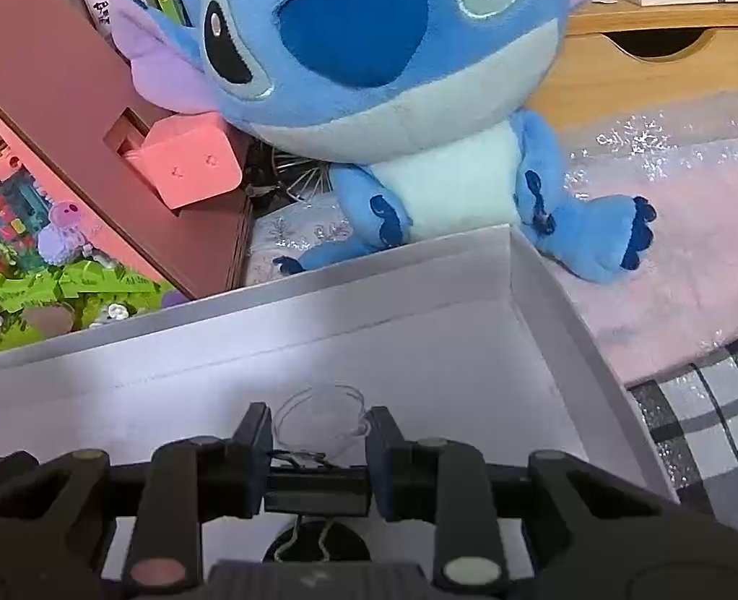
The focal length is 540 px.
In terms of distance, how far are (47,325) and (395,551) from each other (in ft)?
0.63

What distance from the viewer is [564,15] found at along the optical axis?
166 millimetres

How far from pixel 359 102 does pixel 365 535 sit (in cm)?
13.4

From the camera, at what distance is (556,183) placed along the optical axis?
202 mm

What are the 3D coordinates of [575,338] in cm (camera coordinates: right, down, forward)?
(6.7, 1.3, 16.5)

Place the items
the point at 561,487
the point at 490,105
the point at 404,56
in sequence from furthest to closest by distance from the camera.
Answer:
the point at 490,105, the point at 404,56, the point at 561,487

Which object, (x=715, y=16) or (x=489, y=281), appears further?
(x=715, y=16)

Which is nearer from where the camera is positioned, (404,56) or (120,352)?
(404,56)

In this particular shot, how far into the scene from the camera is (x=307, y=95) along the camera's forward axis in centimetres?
16.6

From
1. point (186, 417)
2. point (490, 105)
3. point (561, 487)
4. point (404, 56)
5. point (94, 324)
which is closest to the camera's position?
point (561, 487)

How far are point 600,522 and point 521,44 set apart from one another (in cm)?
15.0

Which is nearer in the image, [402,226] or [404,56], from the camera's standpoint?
[404,56]

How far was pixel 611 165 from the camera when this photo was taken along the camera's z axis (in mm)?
265

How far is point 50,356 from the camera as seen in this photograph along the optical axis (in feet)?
0.70

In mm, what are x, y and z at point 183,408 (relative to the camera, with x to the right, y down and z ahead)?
(-73, 44, 202)

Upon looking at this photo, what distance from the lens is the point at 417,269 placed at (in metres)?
0.21

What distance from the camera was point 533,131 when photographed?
0.20 meters

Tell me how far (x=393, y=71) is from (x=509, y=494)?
0.412 feet

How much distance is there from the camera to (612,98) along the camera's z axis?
0.27 meters

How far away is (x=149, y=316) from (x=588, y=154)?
0.24m

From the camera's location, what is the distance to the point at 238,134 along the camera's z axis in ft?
0.73

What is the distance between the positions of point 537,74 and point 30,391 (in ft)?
0.86

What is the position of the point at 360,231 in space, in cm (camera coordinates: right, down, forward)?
(-0.3, -2.8, 21.6)
